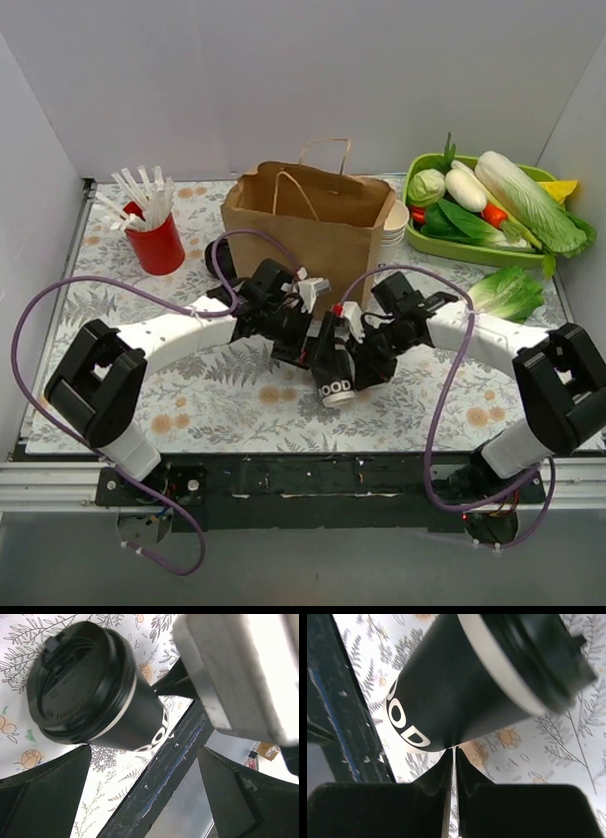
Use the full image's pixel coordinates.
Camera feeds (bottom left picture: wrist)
[INFO] the cup @ (93,693) camera depth: 102 millimeters
[INFO] lens-to-spot at pixel (25,814) distance: 70 millimeters
[INFO] sensor-to-spot at pixel (273,779) distance: 81 millimeters
[INFO] the spot at pixel (56,645) z-depth: 132 millimeters
[INFO] range to the spot at pixel (64,733): 115 millimeters
[INFO] depth reading for the spot at pixel (18,675): 144 millimeters
[INFO] the spot at pixel (61,664) distance from lens: 129 millimeters
[INFO] the spot at pixel (49,711) camera distance: 122 millimeters
